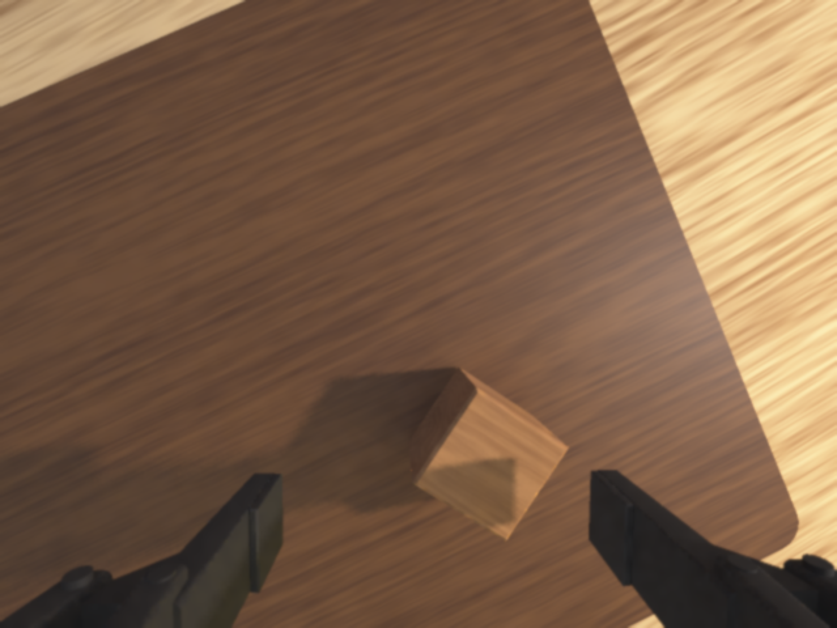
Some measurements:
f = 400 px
Depth-wise, along the approach, the cube lies in front of the fingers by 1.8 centimeters.
I need to move sideways to line up with the surface at (798, 177), and the move is 17.3 centimeters to the right.
Measured from the fingertips, the surface at (835, 79) is 25.8 centimeters away.
To face the cube head-on, the hand should translate 1.7 centimeters to the right and 0.9 centimeters up.
Laterally, the surface at (272, 580) lies away from the gripper tips by 7.0 centimeters to the left.
The surface at (798, 177) lies at roughly 18.7 centimeters from the camera.
The surface at (272, 580) appears at a camera distance of 18.1 centimeters.
